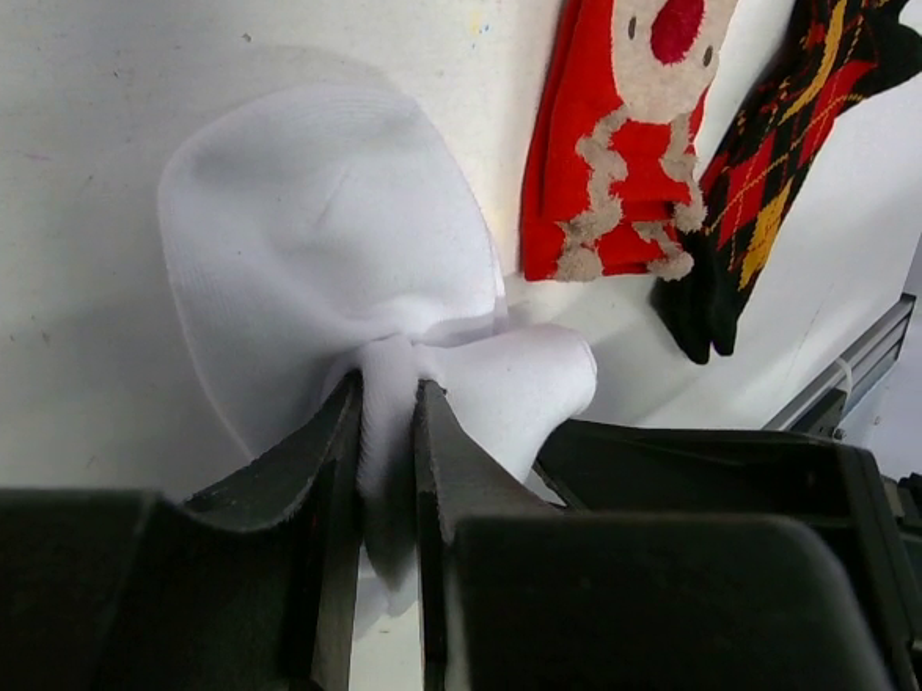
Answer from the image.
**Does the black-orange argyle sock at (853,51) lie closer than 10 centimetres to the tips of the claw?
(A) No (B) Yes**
A

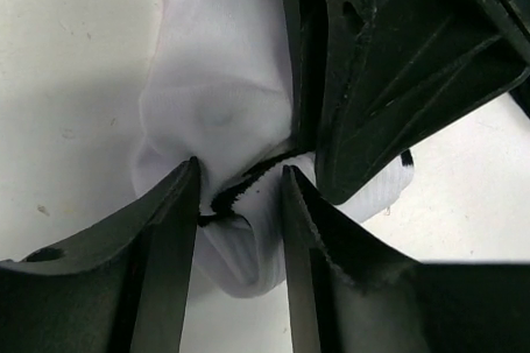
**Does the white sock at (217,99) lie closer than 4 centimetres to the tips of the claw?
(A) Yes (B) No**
A

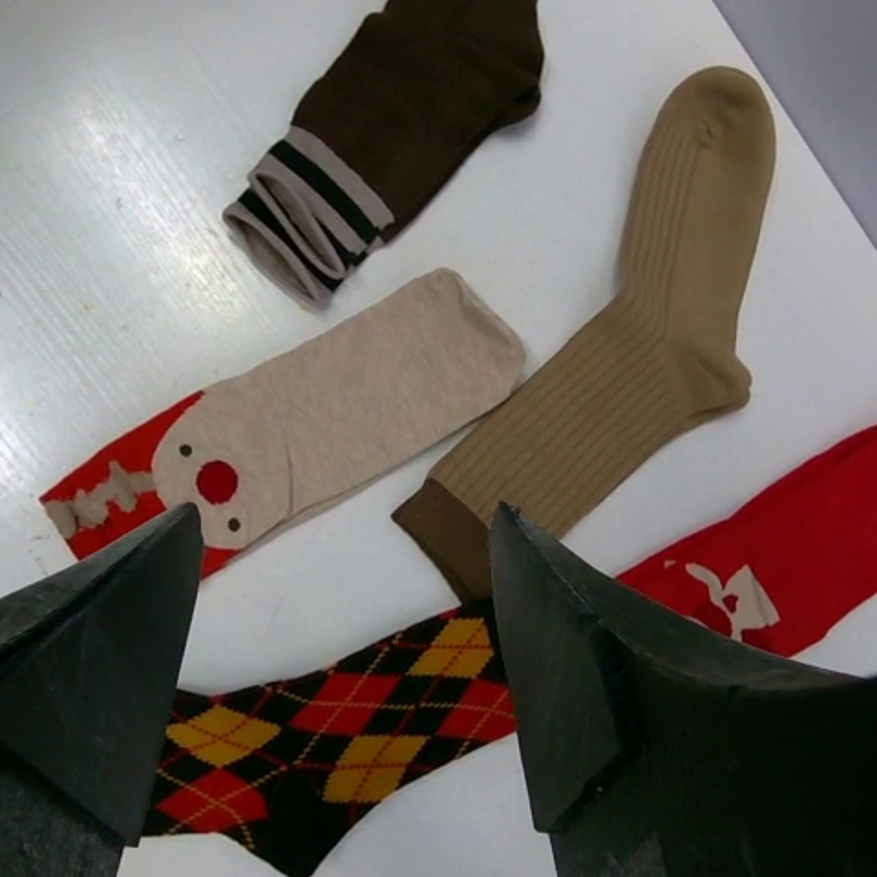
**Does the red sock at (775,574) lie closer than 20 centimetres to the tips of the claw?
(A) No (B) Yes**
A

